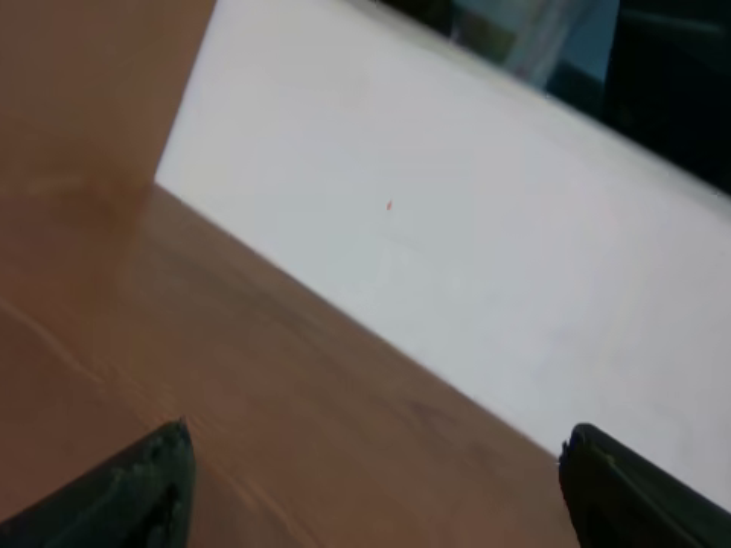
Say whether the spot at column 349, row 41 is located less than 0.83 m from the camera that shot this. (Y/N)

Y.

Compute the depth of the spot at column 619, row 468 in camera coordinates. I need it in m.

0.074 m.

what is distance between the spot at column 69, row 241 and the spot at column 579, row 180
I need it in m.

0.580 m.

Please estimate how far the spot at column 619, row 468 lies from the spot at column 349, row 41. I need it in m.

0.646 m.

The spot at column 316, row 245 or the spot at column 252, row 335, which one's closer?

The spot at column 252, row 335.

Give me the range from the camera to the spot at column 565, row 224. I need it in m.

0.584 m.

